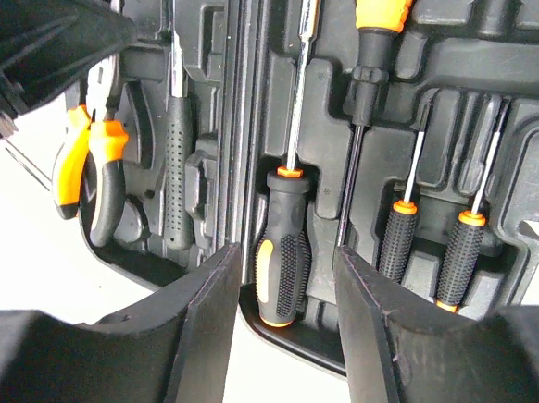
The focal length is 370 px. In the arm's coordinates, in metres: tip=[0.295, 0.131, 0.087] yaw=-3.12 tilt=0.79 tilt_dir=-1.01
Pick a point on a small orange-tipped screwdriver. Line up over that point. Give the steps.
Small orange-tipped screwdriver: at (461, 254)
Spot straight below the gripper: (332, 223)
Gap right in the image ≈ 0.064 m
Gap up in the image ≈ -0.006 m
Image right, in the arm's axes = (cos(yaw), sin(yaw)) = (cos(-3.12), sin(-3.12)) = (-1.000, -0.022)
Image up, in the arm's axes = (-sin(yaw), cos(yaw)) = (0.022, -1.000)
Move = gap right · image right + gap up · image up = 0.064 · (-1.000, -0.022) + (-0.006) · (0.022, -1.000) = (-0.064, 0.005) m
Target = tip + move = (0.295, 0.131) + (-0.064, 0.005) = (0.231, 0.136) m
Length of the move = √((-0.064)² + 0.005²) = 0.064 m
Lined up before moving (within 0.02 m)? 0.064 ≥ 0.02, so no
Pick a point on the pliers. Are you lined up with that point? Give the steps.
Pliers: at (95, 132)
Spot straight below the gripper: (332, 223)
Gap right in the image ≈ -0.165 m
Gap up in the image ≈ 0.047 m
Image right, in the arm's axes = (cos(yaw), sin(yaw)) = (cos(-3.12), sin(-3.12)) = (-1.000, -0.022)
Image up, in the arm's axes = (-sin(yaw), cos(yaw)) = (0.022, -1.000)
Move = gap right · image right + gap up · image up = -0.165 · (-1.000, -0.022) + 0.047 · (0.022, -1.000) = (0.166, -0.043) m
Target = tip + move = (0.295, 0.131) + (0.166, -0.043) = (0.461, 0.088) m
Length of the move = √(0.166² + (-0.043)²) = 0.171 m
Lined up (within 0.02 m)? 0.171 ≥ 0.02, so no
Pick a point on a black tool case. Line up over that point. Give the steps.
Black tool case: at (478, 44)
Spot straight below the gripper: (332, 223)
Gap right in the image ≈ 0.062 m
Gap up in the image ≈ 0.086 m
Image right, in the arm's axes = (cos(yaw), sin(yaw)) = (cos(-3.12), sin(-3.12)) = (-1.000, -0.022)
Image up, in the arm's axes = (-sin(yaw), cos(yaw)) = (0.022, -1.000)
Move = gap right · image right + gap up · image up = 0.062 · (-1.000, -0.022) + 0.086 · (0.022, -1.000) = (-0.060, -0.087) m
Target = tip + move = (0.295, 0.131) + (-0.060, -0.087) = (0.235, 0.044) m
Length of the move = √((-0.060)² + (-0.087)²) = 0.106 m
Lined up before moving (within 0.02 m)? 0.106 ≥ 0.02, so no
